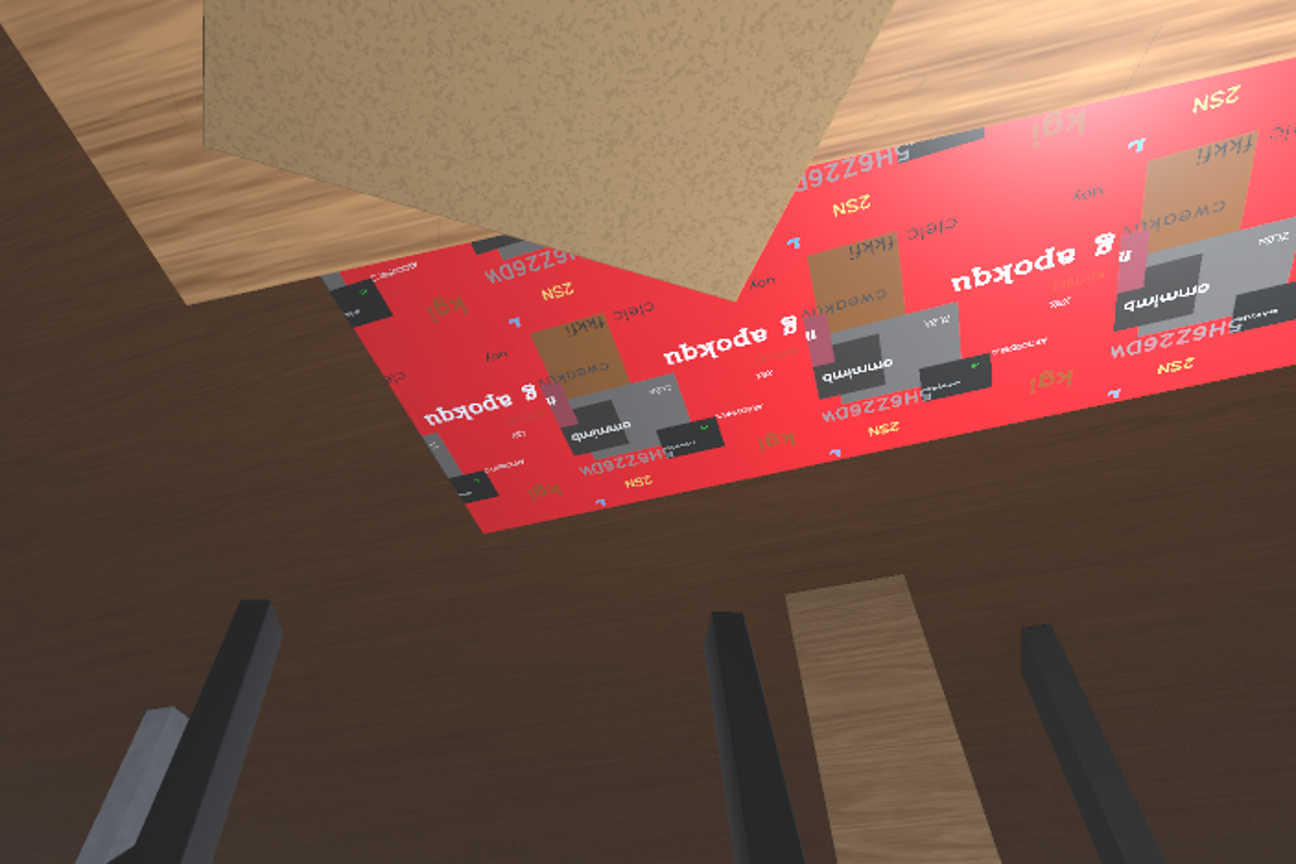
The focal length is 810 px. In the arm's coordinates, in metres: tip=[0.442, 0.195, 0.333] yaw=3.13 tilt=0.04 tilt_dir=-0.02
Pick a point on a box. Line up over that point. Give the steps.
Box: at (550, 102)
Spot straight below the gripper: (559, 111)
Offset right in the image ~ -0.004 m
Offset up in the image ~ 0.003 m
Image right, in the arm's axes = (cos(yaw), sin(yaw)) = (cos(3.13), sin(3.13)) = (-1.000, 0.012)
Image up, in the arm's axes = (-sin(yaw), cos(yaw)) = (-0.012, -1.000)
Move = offset right * image right + offset up * image up = -0.004 * (-1.000, 0.012) + 0.003 * (-0.012, -1.000) = (0.004, -0.003) m
New position = tip + move = (0.442, 0.195) + (0.004, -0.003) = (0.446, 0.192) m
Distance to move = sqrt(0.004**2 + (-0.003)**2) = 0.005 m
Lined up already (within 0.02 m)? 0.005 < 0.02, so yes
